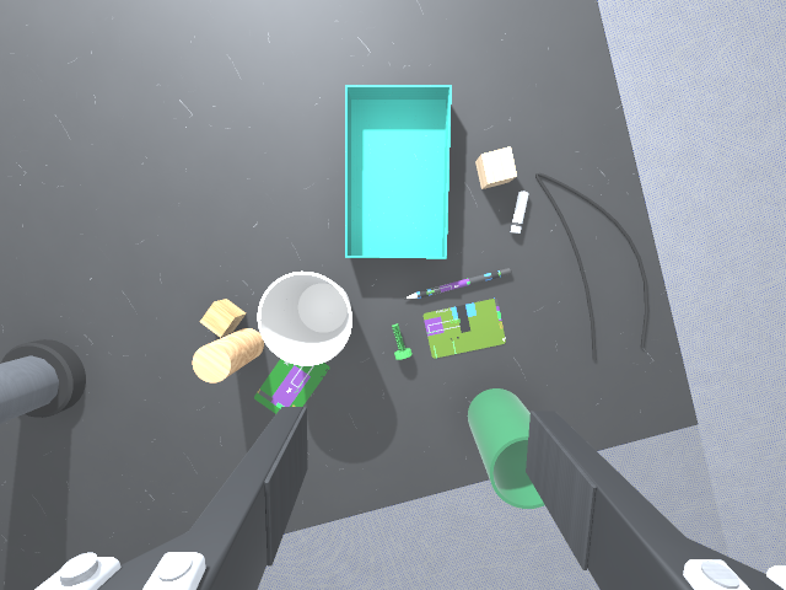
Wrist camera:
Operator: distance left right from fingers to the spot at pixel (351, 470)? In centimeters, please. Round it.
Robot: For the spot at pixel (351, 470): 6 centimeters left.
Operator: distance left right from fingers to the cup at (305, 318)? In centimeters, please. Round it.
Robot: For the cup at (305, 318): 11 centimeters left.
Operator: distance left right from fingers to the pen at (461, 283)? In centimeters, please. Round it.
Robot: For the pen at (461, 283): 7 centimeters right.
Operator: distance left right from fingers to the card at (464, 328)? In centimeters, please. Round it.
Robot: For the card at (464, 328): 8 centimeters right.
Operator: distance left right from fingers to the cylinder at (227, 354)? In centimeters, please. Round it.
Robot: For the cylinder at (227, 354): 16 centimeters left.
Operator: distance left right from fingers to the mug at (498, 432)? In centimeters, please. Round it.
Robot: For the mug at (498, 432): 9 centimeters right.
